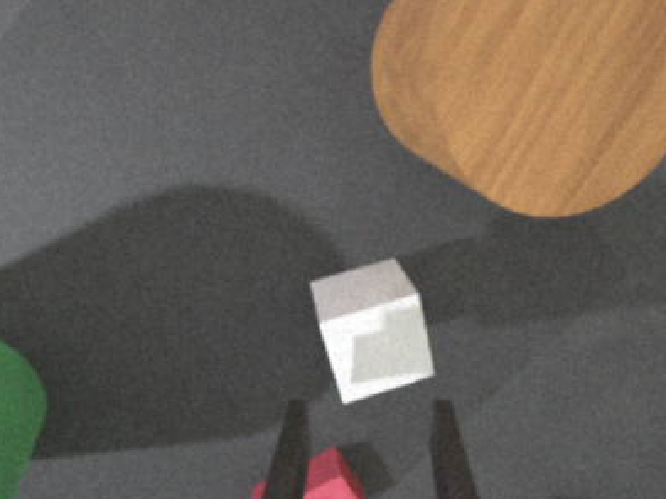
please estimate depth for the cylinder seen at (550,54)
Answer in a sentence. The range from the camera to the cylinder seen at (550,54) is 9.7 cm.
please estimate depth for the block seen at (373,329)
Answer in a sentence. The range from the camera to the block seen at (373,329) is 15.0 cm.
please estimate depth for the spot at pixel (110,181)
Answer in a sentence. The range from the camera to the spot at pixel (110,181) is 15.5 cm.
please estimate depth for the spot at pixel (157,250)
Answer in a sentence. The range from the camera to the spot at pixel (157,250) is 16.4 cm.
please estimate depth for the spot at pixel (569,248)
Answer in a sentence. The range from the camera to the spot at pixel (569,248) is 18.5 cm.
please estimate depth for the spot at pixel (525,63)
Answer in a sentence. The range from the camera to the spot at pixel (525,63) is 9.7 cm.
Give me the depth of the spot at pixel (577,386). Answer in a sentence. The z-distance from the camera to the spot at pixel (577,386) is 21.2 cm.
